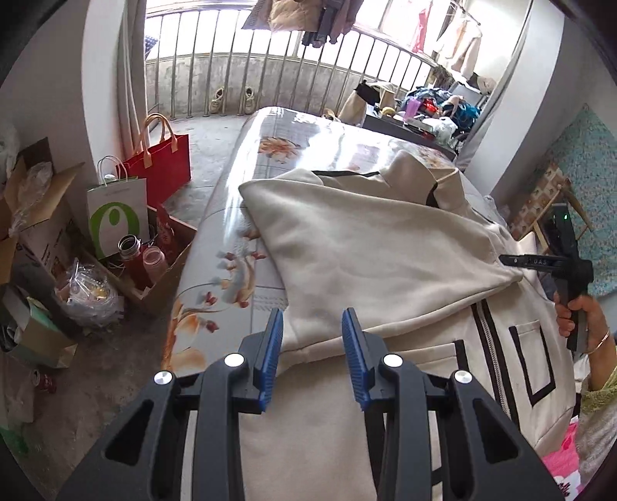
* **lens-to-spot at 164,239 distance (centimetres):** 62.5
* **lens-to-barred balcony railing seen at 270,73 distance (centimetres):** 149.4
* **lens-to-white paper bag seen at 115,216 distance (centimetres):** 56.7
